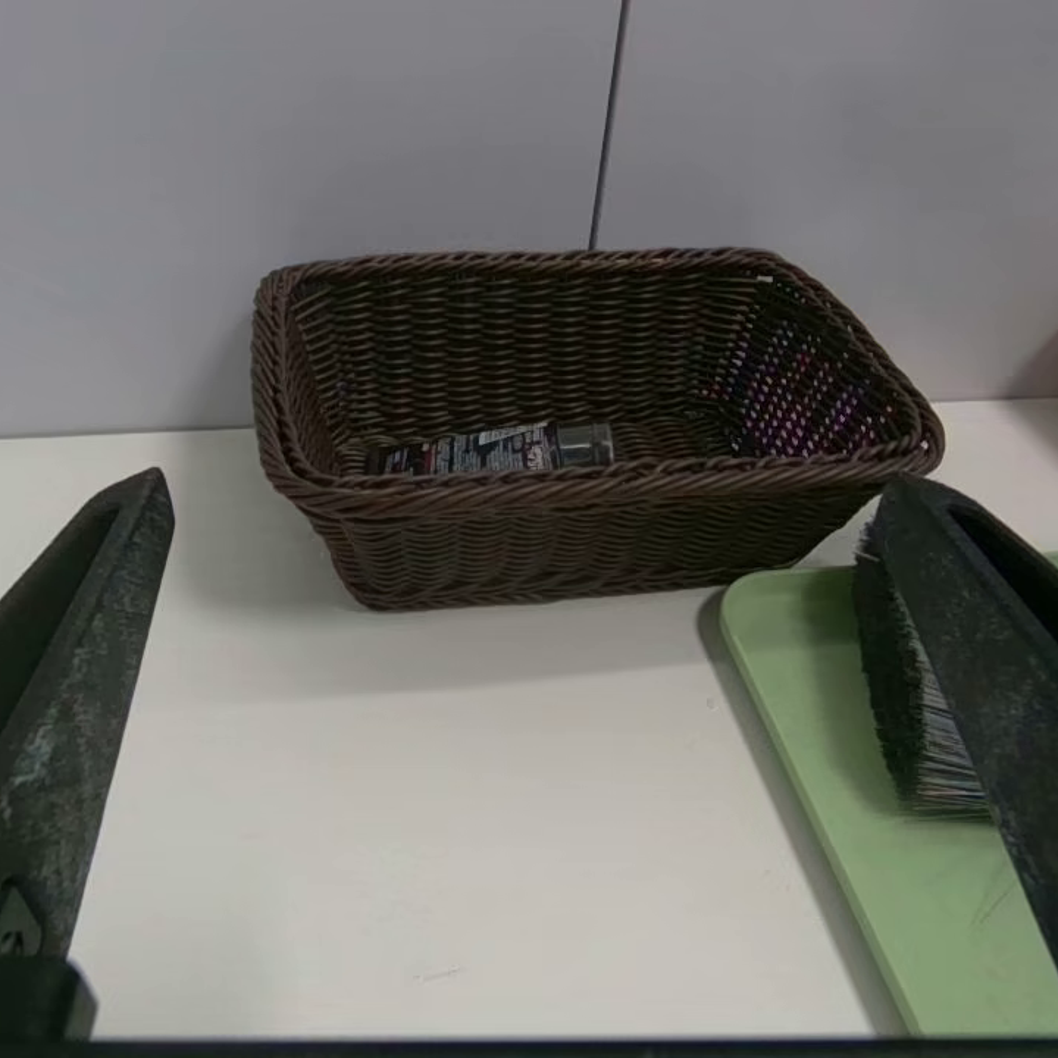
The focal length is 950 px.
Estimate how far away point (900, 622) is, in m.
0.387
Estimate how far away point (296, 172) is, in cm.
47.4
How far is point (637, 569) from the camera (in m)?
0.446
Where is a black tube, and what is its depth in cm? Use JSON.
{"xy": [491, 447], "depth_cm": 54.2}
